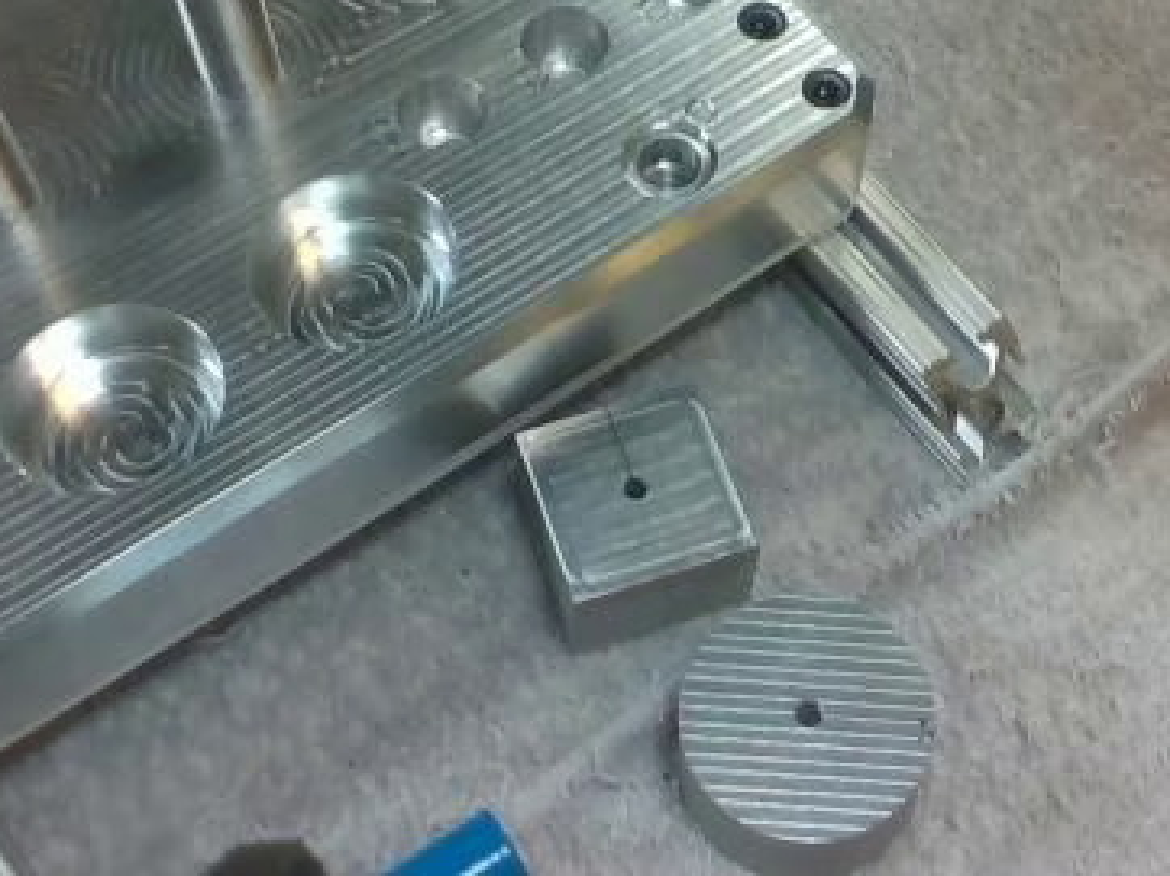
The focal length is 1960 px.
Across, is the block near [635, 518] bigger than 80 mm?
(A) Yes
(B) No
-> B
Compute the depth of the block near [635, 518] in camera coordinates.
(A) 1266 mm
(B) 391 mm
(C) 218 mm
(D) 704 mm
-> B
